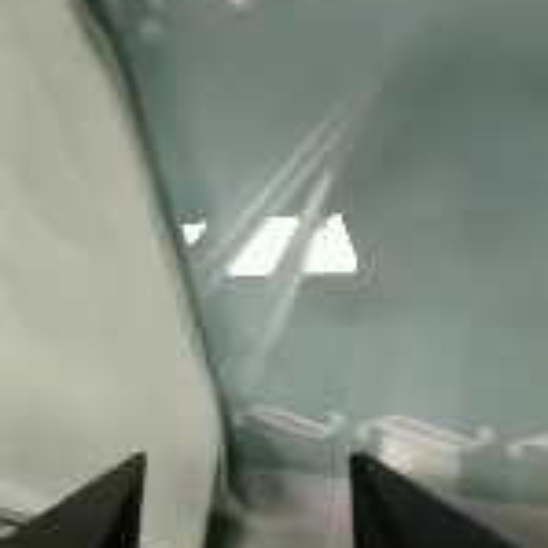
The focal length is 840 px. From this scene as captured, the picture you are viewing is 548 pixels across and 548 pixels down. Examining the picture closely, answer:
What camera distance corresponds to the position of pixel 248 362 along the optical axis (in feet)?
0.718

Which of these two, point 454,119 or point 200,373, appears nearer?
point 454,119

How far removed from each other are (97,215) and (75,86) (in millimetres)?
36

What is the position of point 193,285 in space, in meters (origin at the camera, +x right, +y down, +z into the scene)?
(-0.020, 0.003, 0.208)

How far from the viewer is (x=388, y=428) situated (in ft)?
0.694

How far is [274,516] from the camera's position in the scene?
0.873 feet

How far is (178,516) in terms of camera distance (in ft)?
0.972

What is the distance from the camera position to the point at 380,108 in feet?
0.503

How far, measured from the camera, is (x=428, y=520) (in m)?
0.153

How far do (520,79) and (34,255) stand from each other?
0.460ft

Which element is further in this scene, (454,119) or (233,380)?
(233,380)

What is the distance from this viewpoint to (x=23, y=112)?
193 millimetres

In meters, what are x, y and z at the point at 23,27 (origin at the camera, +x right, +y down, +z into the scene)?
(-0.052, -0.051, 0.176)

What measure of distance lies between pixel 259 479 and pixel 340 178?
0.122m

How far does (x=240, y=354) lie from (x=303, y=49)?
91mm

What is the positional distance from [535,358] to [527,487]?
0.044 meters

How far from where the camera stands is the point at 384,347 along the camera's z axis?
0.193m

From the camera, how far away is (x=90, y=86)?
0.179m

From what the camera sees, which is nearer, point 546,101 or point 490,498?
point 546,101

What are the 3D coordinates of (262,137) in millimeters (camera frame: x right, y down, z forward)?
(-2, -27, 169)

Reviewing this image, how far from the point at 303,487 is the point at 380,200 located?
0.112 meters
